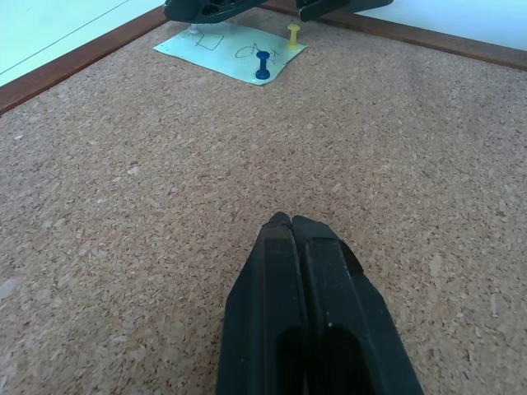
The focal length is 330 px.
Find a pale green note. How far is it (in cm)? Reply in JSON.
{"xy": [230, 53], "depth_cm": 18.3}
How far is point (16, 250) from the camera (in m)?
0.104
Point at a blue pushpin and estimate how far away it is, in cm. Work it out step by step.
Location: (262, 67)
Edge pixels: (262, 51), (262, 79)
Size in the image = 79 − 51 = 28 px
Physical size ≈ 1.3 cm
Distance from the camera = focal length × physical size ÷ size in the image = 330 × 1.3 ÷ 28 = 15.3 cm
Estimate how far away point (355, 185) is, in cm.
12.1
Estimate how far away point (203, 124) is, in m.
0.143
